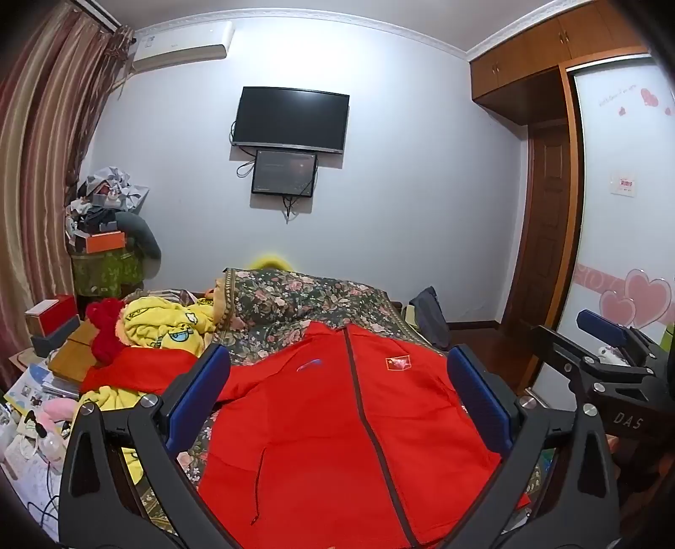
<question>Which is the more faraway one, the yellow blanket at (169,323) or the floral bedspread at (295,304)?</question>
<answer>The floral bedspread</answer>
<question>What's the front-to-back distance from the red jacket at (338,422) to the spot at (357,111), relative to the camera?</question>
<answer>~115.5 cm</answer>
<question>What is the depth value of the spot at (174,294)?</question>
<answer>~106.6 cm</answer>
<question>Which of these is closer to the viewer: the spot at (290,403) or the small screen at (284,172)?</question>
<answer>The spot at (290,403)</answer>
